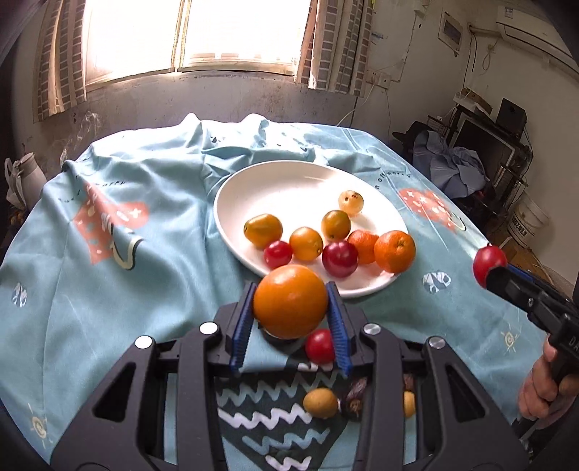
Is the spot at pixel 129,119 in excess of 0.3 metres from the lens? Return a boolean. True
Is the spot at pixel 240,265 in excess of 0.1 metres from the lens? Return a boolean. True
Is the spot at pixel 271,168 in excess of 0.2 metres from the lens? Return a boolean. True
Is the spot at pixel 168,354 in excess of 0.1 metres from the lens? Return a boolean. False
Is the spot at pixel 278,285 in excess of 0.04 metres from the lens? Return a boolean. True
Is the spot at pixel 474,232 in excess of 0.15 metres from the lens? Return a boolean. True
